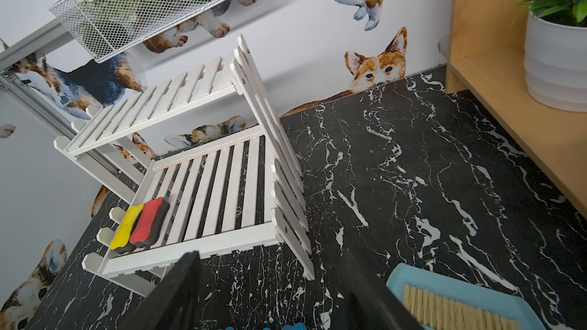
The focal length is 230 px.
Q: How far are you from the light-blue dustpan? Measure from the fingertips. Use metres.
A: 0.336m
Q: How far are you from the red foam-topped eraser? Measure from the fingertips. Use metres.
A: 0.327m
